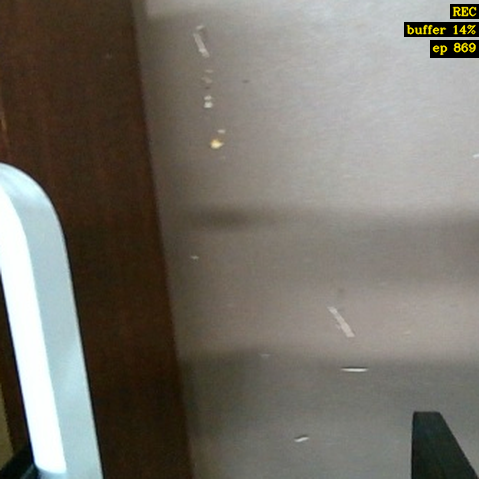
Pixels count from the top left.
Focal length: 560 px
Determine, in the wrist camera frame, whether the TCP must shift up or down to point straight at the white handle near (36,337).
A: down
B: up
B
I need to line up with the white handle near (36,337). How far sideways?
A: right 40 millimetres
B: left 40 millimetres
B
